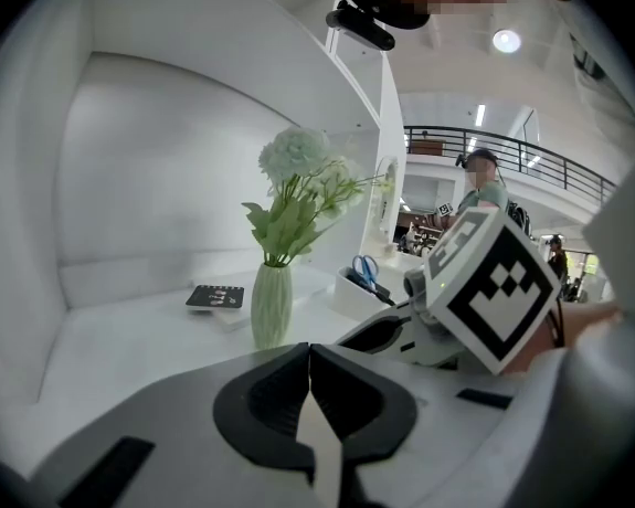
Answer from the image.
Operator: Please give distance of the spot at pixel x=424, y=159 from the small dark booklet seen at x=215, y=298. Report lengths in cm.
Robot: About 448.9 centimeters
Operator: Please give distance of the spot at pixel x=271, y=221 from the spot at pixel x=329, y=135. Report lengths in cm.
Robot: About 54.8 centimeters
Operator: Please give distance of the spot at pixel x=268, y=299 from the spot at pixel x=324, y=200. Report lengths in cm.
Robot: About 13.7 centimeters
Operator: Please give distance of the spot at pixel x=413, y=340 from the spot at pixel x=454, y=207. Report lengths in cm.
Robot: About 425.9 centimeters
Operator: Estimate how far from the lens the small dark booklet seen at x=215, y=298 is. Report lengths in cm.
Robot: About 27.5 centimeters
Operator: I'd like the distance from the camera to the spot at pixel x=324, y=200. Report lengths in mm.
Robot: About 198 millimeters
